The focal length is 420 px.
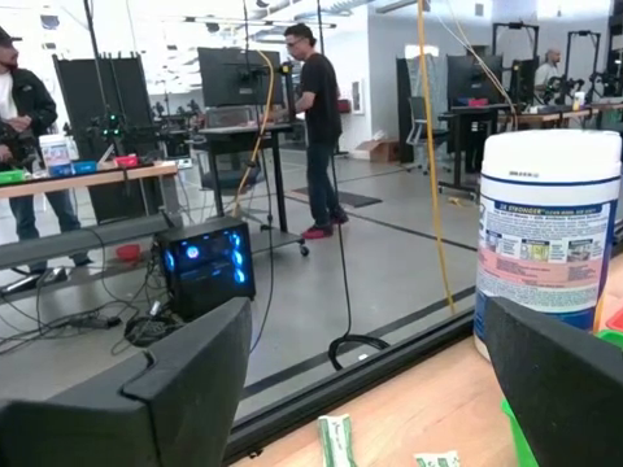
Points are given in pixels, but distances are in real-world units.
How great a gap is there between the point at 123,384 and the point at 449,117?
3.852 metres

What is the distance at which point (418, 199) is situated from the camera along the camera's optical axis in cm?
359.3

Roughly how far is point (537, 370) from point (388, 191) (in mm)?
3918

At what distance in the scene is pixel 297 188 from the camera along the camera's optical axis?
14.036 ft

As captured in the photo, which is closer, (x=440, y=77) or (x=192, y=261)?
(x=192, y=261)

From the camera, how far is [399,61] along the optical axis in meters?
5.024

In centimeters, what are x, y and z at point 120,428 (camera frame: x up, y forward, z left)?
(-2.4, 5.3, 2.4)

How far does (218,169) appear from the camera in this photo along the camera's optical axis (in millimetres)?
2700

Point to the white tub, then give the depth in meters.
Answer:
[550,247], 0.311 meters

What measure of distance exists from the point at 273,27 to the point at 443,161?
89.97 inches

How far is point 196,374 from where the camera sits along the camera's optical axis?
74 millimetres

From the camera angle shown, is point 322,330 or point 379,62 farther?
point 379,62

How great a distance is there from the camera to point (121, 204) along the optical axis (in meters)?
2.247

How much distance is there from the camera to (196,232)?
6.442 feet

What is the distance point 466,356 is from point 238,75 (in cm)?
212.8

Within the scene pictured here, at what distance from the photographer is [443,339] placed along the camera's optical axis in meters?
0.418

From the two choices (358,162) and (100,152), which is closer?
(100,152)

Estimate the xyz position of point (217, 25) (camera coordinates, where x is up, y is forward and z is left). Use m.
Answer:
(2.117, 4.302, 0.954)
